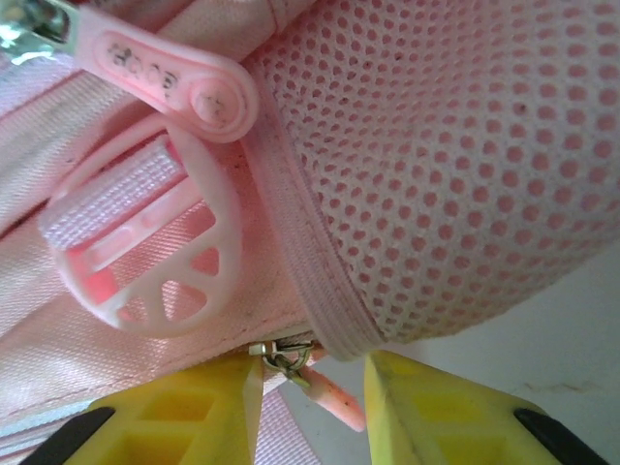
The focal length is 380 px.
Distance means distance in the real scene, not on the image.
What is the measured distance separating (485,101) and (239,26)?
5.6 centimetres

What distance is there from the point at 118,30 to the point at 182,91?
0.059ft

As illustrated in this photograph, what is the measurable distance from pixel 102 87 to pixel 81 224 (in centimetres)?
3.3

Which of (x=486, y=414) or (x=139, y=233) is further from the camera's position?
(x=139, y=233)

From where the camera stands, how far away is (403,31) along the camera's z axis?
3.73 inches

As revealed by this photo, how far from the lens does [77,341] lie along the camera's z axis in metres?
0.105

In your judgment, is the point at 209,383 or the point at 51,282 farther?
the point at 51,282

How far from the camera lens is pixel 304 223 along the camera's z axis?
0.087 m

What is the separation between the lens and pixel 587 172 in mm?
71

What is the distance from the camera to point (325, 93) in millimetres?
96

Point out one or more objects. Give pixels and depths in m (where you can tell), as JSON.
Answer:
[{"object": "side panel", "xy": [455, 145], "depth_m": 0.078}, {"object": "ring buckle", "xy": [145, 315]}]

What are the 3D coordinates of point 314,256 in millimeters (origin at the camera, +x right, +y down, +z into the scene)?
(1, 5, 86)

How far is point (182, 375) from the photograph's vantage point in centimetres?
7.6

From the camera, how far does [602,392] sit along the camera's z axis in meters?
0.104

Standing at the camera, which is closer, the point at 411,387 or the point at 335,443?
the point at 411,387

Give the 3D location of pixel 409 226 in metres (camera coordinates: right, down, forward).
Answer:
(0.022, -0.001, 0.081)

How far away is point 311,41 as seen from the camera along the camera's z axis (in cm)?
9.4

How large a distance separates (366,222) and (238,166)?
1.41 inches
